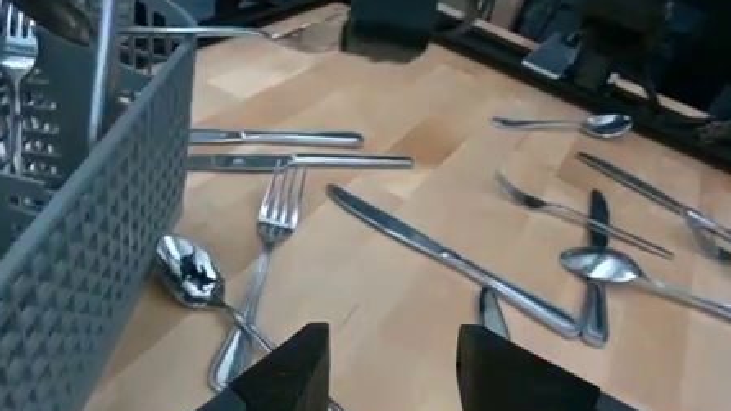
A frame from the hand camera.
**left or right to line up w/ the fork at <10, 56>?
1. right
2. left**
2

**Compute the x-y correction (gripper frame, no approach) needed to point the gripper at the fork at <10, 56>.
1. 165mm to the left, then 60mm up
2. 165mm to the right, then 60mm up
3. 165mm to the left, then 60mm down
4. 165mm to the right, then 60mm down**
1

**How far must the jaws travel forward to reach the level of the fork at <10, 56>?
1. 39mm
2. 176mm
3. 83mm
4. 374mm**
2

